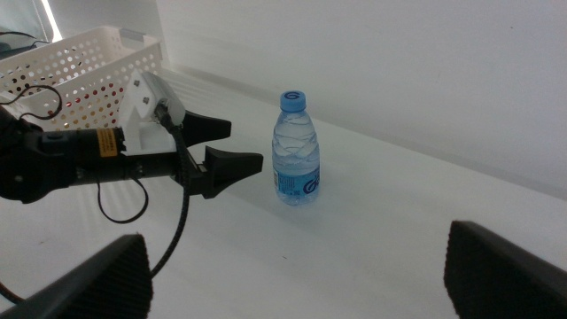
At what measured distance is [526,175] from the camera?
0.62m

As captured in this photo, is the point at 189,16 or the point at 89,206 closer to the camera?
the point at 89,206

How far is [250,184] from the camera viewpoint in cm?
61.8

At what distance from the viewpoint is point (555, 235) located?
1.722 feet

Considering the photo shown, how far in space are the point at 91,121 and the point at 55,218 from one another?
0.614ft

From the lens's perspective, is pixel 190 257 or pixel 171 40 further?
pixel 171 40

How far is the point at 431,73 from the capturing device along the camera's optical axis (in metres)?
0.62

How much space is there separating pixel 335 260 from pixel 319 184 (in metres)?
0.15

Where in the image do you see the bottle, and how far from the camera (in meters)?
(297,151), 0.525 meters

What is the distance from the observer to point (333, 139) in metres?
0.72

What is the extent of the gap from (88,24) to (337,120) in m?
0.79

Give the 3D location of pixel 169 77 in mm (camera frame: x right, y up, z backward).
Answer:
(-251, 196, -938)

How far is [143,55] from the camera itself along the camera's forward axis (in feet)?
2.41

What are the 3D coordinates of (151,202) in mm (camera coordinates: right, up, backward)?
(-183, -60, -587)

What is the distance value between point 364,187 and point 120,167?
36.0cm

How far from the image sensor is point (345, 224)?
548 millimetres

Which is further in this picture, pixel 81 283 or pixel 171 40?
pixel 171 40

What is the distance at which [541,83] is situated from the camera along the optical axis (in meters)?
0.54
